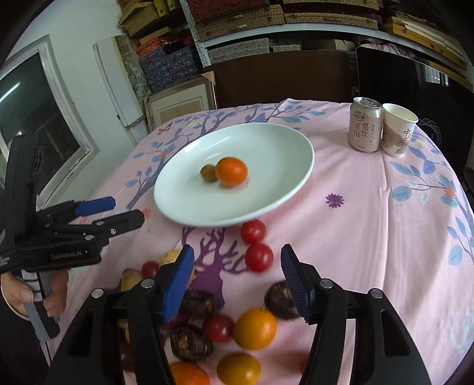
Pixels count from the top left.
Q1. Width of the red tomato near 259,256 please. Round it. Spell it out.
A1. three centimetres

Q2. Which is further into the scene, the red tomato near 259,256 or the white oval plate?
A2. the white oval plate

